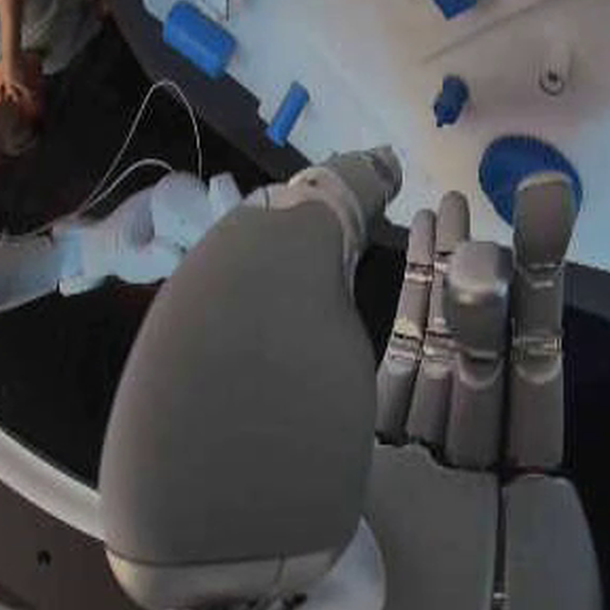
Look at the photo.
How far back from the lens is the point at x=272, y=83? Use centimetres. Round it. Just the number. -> 22
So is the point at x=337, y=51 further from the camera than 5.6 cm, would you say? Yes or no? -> Yes.
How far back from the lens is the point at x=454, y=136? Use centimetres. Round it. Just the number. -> 14
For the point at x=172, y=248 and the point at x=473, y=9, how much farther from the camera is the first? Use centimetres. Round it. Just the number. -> 30
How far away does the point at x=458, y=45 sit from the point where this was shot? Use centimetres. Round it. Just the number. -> 9
